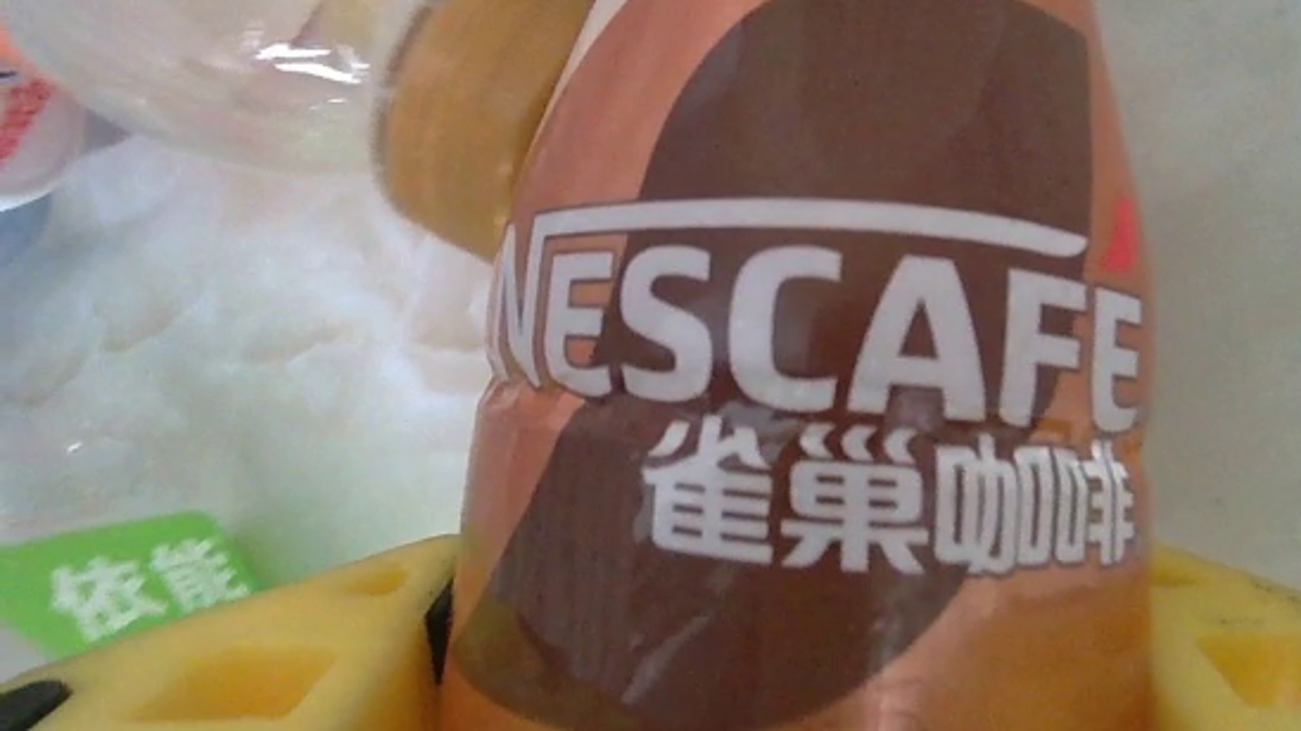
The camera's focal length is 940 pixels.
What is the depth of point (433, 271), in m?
0.149
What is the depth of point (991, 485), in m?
0.060
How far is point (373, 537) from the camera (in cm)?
14.7
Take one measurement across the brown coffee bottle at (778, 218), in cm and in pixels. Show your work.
True size ≈ 4.9 cm
Opposite edges: (511, 218), (1136, 218)
Apparent size = 1136 − 511 = 625 px
